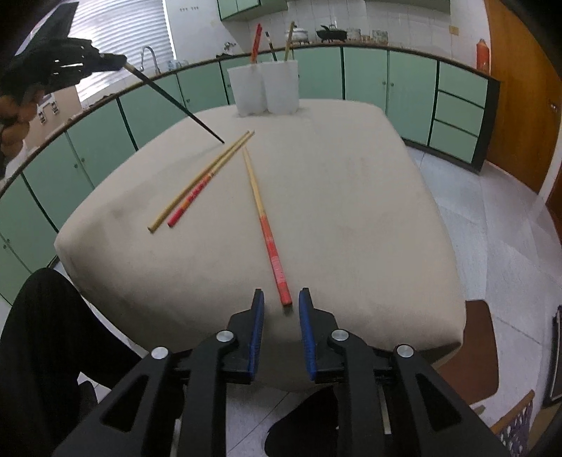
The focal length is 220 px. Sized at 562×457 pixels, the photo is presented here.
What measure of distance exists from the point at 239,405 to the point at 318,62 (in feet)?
7.010

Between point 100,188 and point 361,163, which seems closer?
point 361,163

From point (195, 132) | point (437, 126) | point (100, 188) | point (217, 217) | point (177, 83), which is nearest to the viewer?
point (217, 217)

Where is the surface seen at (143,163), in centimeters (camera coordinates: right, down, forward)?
(-27.0, -14.8, 34.1)

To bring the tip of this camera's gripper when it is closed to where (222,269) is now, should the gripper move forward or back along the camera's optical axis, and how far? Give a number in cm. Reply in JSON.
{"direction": "forward", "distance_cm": 2.1}

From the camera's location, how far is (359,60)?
3.637 feet

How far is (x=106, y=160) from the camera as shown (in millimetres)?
1078

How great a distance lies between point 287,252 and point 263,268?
2.0 centimetres

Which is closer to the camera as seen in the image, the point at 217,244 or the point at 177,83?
the point at 217,244

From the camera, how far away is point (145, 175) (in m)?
0.292

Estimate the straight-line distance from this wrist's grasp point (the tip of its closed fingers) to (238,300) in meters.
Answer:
0.029

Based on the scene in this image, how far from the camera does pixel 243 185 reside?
22.2 cm

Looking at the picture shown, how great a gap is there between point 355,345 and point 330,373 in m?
0.015

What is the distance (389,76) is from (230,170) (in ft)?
5.214

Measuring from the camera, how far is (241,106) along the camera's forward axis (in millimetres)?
427

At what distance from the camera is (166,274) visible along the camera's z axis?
152 millimetres

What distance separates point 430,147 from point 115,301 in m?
1.840

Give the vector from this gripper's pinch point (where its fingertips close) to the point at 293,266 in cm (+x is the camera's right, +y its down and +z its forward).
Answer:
(0.7, -1.8, 1.6)

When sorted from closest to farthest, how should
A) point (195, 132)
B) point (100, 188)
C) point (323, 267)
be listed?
1. point (323, 267)
2. point (100, 188)
3. point (195, 132)

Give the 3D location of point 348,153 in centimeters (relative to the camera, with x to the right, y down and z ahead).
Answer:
(8.7, -11.0, 25.2)

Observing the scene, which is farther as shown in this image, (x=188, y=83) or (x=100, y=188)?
(x=188, y=83)

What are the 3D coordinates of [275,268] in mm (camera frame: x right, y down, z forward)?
(-4, 20, 143)

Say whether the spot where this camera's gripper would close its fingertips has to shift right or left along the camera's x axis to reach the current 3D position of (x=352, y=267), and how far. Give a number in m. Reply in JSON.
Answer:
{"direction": "right", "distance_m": 0.047}

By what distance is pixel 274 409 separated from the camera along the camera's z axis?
46.2 cm

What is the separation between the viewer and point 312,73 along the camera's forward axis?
1417mm

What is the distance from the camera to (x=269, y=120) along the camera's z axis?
386 mm

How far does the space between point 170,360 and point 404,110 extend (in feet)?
5.794
